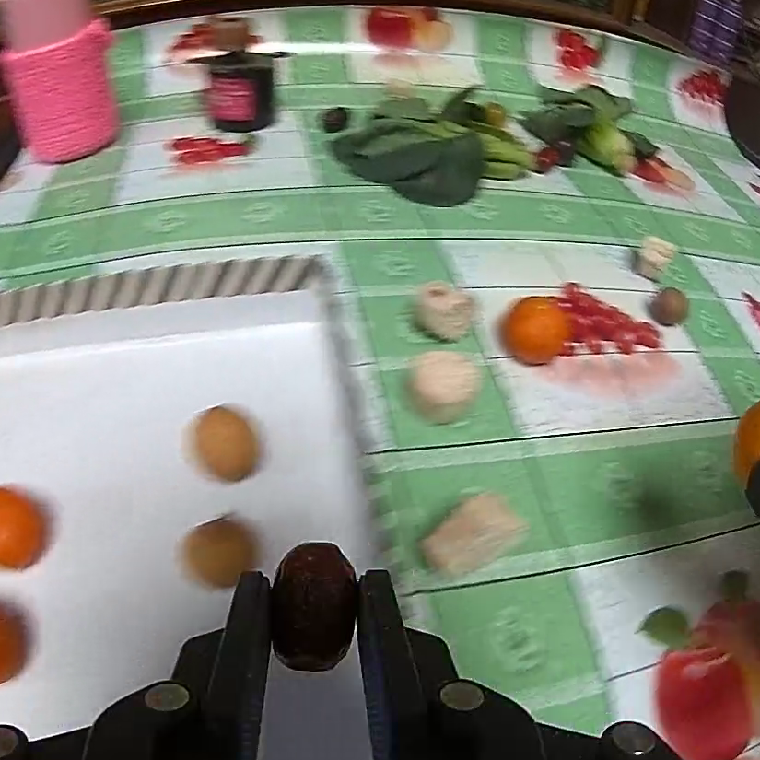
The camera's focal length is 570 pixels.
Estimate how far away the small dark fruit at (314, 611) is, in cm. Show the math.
Physical size ≈ 2.8 cm
Endpoints: (314, 543), (314, 671)
Apparent size = 671 − 543 = 128 px
Distance from the camera = focal length × physical size / apparent size = 570 × 2.8 / 128 = 12.5 cm
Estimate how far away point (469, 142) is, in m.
0.32
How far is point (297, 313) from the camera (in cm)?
25.3
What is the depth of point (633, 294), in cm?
28.9
